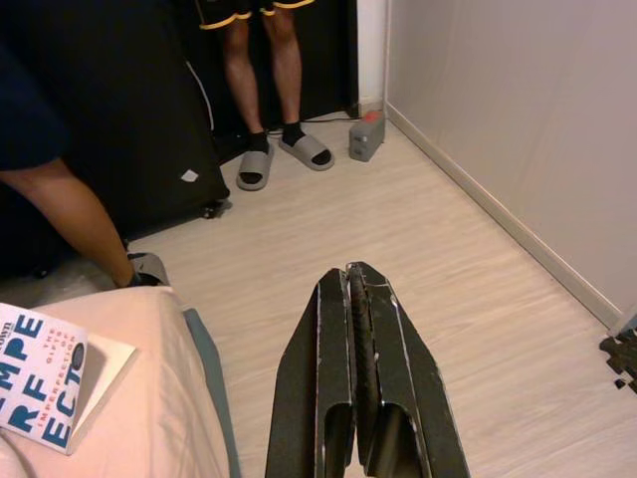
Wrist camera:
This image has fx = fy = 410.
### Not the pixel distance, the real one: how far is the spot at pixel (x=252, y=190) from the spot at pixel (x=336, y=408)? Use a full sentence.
As the crow flies, the spot at pixel (x=252, y=190) to the spot at pixel (x=336, y=408) is 142.8 cm.

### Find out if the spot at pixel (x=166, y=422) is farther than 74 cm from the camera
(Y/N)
N

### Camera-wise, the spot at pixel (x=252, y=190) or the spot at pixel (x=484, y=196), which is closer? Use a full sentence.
Between the spot at pixel (x=252, y=190) and the spot at pixel (x=484, y=196), the one more in the foreground is the spot at pixel (x=484, y=196).

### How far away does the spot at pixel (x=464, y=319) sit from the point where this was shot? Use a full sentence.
From where the picture was taken, the spot at pixel (x=464, y=319) is about 102.4 cm away.

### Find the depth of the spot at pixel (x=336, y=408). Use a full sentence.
The spot at pixel (x=336, y=408) lies at roughly 6.7 cm from the camera.

